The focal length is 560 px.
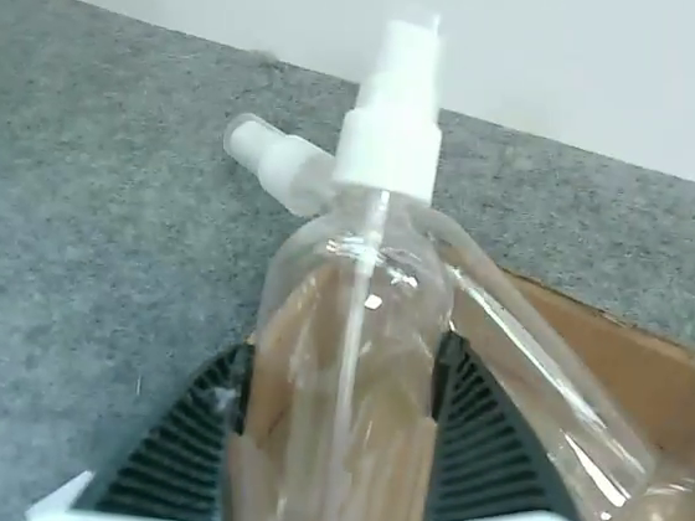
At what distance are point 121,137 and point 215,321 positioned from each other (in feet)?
0.396

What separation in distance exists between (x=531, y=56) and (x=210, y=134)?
6.38 inches

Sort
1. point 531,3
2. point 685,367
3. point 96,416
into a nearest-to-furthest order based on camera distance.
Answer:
point 685,367 < point 96,416 < point 531,3

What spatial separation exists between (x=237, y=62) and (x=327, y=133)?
0.081 metres

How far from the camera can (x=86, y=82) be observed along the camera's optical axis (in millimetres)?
296

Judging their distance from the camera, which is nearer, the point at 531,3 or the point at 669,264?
the point at 669,264

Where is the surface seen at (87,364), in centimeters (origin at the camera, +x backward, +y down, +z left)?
(-18.8, 3.4, 8.6)

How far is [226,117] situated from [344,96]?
0.212 feet

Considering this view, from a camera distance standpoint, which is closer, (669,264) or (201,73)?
(669,264)

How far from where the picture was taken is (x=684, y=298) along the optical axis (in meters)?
0.221

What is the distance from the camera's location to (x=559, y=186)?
26.2 cm

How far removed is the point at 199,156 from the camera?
26.1 cm

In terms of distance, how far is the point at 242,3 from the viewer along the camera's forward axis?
318 mm

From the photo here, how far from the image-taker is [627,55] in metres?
0.254

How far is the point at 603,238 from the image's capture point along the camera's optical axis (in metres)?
0.240

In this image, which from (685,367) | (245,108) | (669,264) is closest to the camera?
(685,367)

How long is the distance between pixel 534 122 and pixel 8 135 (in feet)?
0.847

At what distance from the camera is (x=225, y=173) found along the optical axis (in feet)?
0.836

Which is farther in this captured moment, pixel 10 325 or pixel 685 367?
pixel 10 325

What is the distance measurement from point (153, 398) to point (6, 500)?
4.6cm

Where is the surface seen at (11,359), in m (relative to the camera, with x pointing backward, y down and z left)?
(-0.187, 0.032, 0.110)

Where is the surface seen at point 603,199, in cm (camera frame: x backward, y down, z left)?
(-25.7, -2.9, -11.9)

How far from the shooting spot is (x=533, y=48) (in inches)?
10.61
